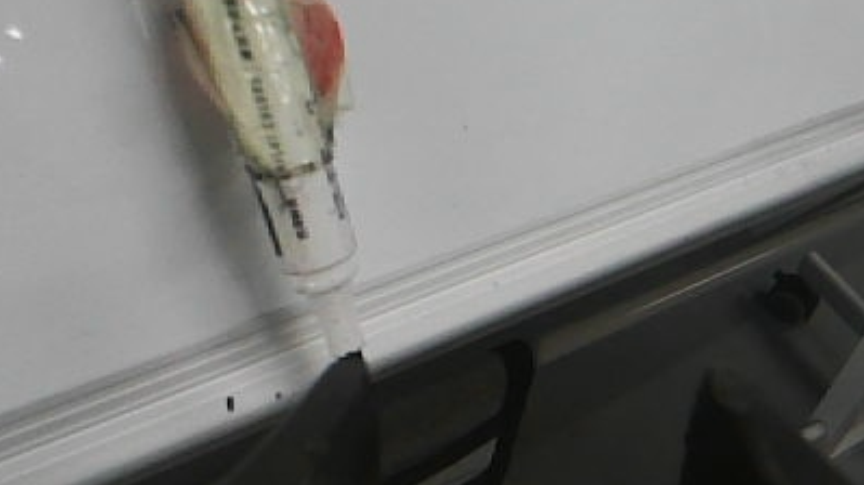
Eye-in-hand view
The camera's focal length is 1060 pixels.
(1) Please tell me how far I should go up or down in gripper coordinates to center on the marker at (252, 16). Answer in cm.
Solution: 2.5 centimeters up
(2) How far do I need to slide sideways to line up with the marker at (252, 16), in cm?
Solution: 4.9 centimeters to the left
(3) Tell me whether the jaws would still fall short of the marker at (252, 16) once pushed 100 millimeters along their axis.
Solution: no
